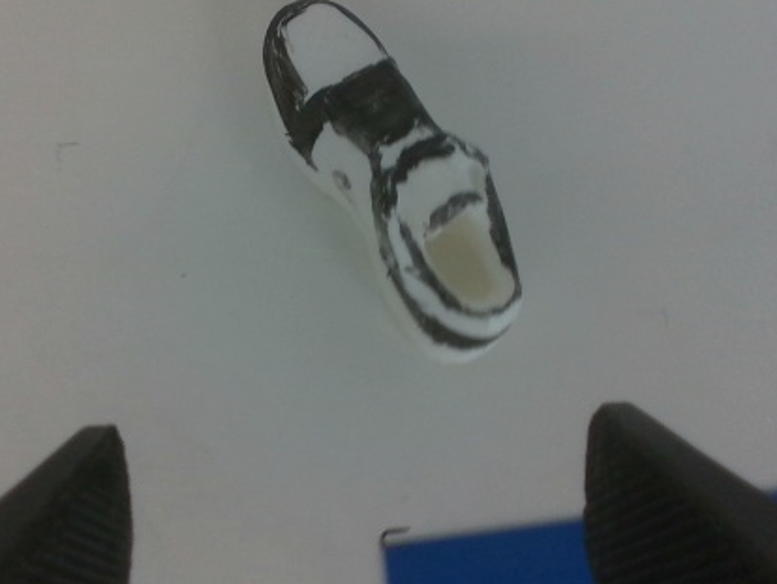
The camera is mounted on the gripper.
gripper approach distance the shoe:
19.7 centimetres.
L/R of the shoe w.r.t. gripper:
Right.
